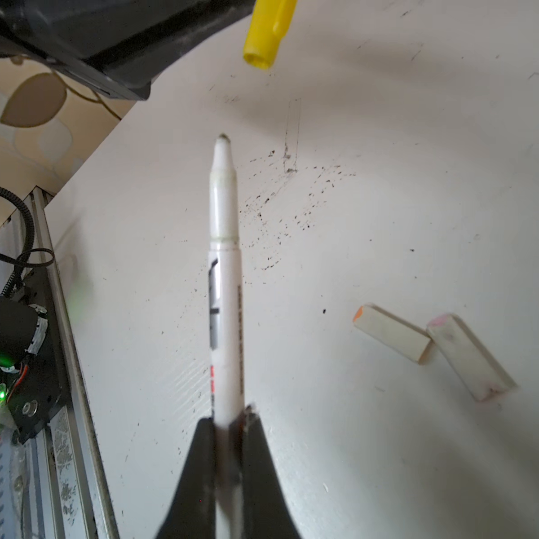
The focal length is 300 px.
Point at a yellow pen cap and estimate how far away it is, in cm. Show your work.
Pixel: (259, 59)
Opposite edges: (250, 26), (283, 36)
Apparent size = sqrt((283 - 250)^2 + (36 - 26)^2) = 34 px
Actual size ≈ 1.1 cm
Depth = focal length * actual size / apparent size = 300 * 1.1 / 34 = 9.7 cm
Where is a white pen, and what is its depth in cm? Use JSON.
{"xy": [223, 274], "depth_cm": 8.3}
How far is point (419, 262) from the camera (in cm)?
18.0
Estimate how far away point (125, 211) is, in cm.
37.1
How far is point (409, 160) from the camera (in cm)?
21.0
